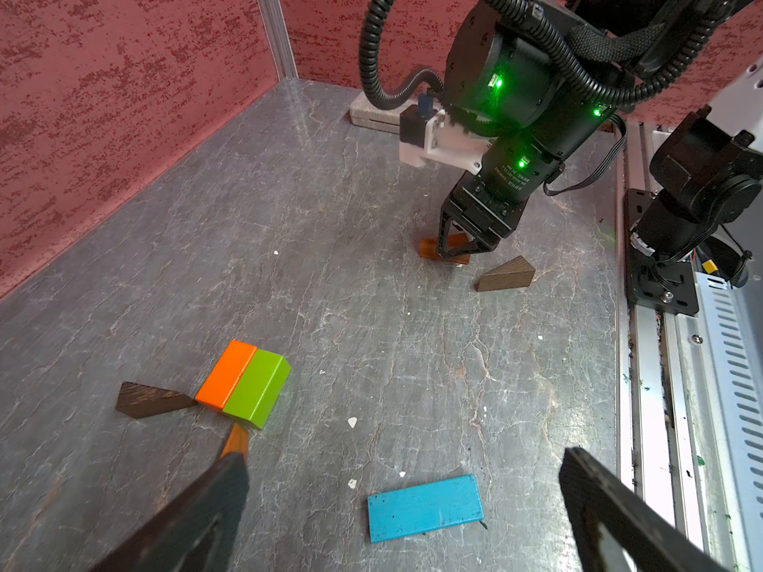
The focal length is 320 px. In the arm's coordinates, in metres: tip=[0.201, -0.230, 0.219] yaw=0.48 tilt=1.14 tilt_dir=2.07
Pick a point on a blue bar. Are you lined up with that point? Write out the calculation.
Blue bar: pixel (437, 505)
Where the gripper would land if lowered straight down: (412, 523)
Error right in the picture ~ 0.020 m
Error up in the picture ~ 0.011 m
Picture right, in the arm's axes = (cos(yaw), sin(yaw)) = (cos(0.48), sin(0.48)) = (0.887, 0.462)
Picture up, in the arm's axes = (-sin(yaw), cos(yaw)) = (-0.462, 0.887)
Move = error right * picture right + error up * picture up = 0.020 * (0.887, 0.462) + 0.011 * (-0.462, 0.887) = (0.013, 0.019) m
New position = tip + move = (0.201, -0.230) + (0.013, 0.019) = (0.214, -0.211) m
Distance to move = sqrt(0.013**2 + 0.019**2) = 0.023 m
Lined up (within 0.02 m)? 0.023 >= 0.02, so no
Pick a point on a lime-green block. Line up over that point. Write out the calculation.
Lime-green block: pixel (256, 392)
Where the gripper would land if lowered straight down: (412, 523)
Error right in the picture ~ -0.143 m
Error up in the picture ~ 0.092 m
Picture right, in the arm's axes = (cos(yaw), sin(yaw)) = (cos(0.48), sin(0.48)) = (0.887, 0.462)
Picture up, in the arm's axes = (-sin(yaw), cos(yaw)) = (-0.462, 0.887)
Move = error right * picture right + error up * picture up = -0.143 * (0.887, 0.462) + 0.092 * (-0.462, 0.887) = (-0.169, 0.016) m
New position = tip + move = (0.201, -0.230) + (-0.169, 0.016) = (0.032, -0.214) m
Distance to move = sqrt((-0.169)**2 + 0.016**2) = 0.170 m
Already lined up (within 0.02 m)? 0.170 >= 0.02, so no
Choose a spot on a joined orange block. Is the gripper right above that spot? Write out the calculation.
Joined orange block: pixel (218, 388)
Where the gripper would land if lowered straight down: (412, 523)
Error right in the picture ~ -0.179 m
Error up in the picture ~ 0.096 m
Picture right, in the arm's axes = (cos(yaw), sin(yaw)) = (cos(0.48), sin(0.48)) = (0.887, 0.462)
Picture up, in the arm's axes = (-sin(yaw), cos(yaw)) = (-0.462, 0.887)
Move = error right * picture right + error up * picture up = -0.179 * (0.887, 0.462) + 0.096 * (-0.462, 0.887) = (-0.203, 0.002) m
New position = tip + move = (0.201, -0.230) + (-0.203, 0.002) = (-0.002, -0.228) m
Distance to move = sqrt((-0.203)**2 + 0.002**2) = 0.203 m
Lined up (within 0.02 m)? 0.203 >= 0.02, so no
